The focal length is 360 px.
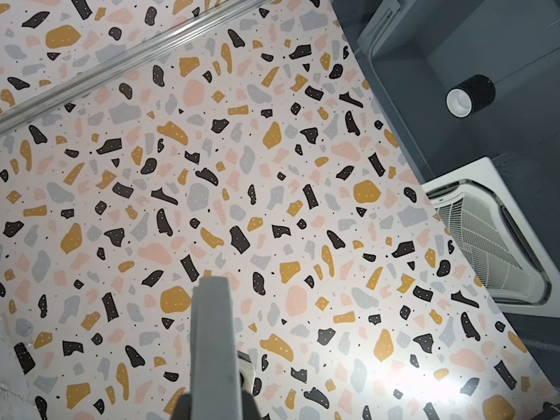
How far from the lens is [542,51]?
2.571m

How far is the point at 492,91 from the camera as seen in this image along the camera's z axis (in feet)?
6.821

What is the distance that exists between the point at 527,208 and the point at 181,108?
221.9 centimetres

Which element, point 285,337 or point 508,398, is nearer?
point 285,337

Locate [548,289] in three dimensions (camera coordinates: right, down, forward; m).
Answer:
(1.481, 0.426, 2.381)

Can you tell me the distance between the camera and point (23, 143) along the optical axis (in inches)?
27.51

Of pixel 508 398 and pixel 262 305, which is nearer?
pixel 262 305

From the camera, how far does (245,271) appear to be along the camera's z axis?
0.793 meters

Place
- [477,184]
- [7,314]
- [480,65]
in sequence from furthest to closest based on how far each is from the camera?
[480,65]
[477,184]
[7,314]

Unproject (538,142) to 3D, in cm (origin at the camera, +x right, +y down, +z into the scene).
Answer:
(170.5, -42.6, 283.6)

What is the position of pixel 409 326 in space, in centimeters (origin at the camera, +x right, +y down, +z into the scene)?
(27.3, 24.1, 86.4)

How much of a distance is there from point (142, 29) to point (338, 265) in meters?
0.651

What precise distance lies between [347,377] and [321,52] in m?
0.699

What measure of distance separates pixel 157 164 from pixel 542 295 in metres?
2.470

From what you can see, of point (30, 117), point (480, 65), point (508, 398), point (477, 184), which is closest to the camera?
point (30, 117)

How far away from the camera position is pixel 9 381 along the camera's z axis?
0.525m

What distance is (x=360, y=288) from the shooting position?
85.6 centimetres

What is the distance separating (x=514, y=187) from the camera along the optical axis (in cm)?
235.2

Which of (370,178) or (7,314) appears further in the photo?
(370,178)

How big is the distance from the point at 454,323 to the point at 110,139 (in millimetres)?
863

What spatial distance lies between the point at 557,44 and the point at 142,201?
2726 millimetres

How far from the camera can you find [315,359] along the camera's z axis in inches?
31.34

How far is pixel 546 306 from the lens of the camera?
7.985 feet
